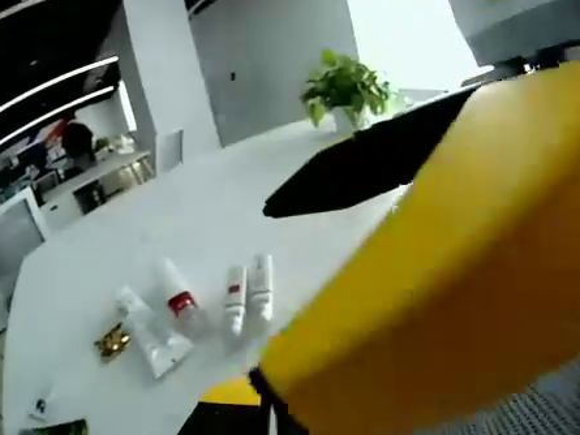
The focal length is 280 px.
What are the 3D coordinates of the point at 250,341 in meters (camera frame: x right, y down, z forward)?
(-0.044, 0.141, 0.289)

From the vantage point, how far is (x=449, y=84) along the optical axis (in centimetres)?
180.3

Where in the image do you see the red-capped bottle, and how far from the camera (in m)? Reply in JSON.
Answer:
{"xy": [175, 293], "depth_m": 0.334}

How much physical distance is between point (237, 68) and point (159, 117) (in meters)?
1.24

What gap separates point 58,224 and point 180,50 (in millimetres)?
2149

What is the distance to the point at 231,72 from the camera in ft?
10.44

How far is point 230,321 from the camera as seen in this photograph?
11.50 inches

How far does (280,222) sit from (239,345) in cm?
28.4

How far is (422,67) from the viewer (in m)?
1.87

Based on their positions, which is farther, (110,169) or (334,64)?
(110,169)

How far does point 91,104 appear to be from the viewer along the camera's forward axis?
4.24 m

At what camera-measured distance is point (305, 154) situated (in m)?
0.94

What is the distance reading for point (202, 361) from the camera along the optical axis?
10.69 inches

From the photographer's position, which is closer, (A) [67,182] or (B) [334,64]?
(B) [334,64]

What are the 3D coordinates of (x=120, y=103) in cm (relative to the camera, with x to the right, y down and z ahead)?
(-346.5, -250.7, 466.6)

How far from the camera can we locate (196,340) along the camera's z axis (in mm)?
302

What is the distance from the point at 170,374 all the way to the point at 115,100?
6150 millimetres

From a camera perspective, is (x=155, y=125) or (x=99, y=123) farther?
(x=99, y=123)
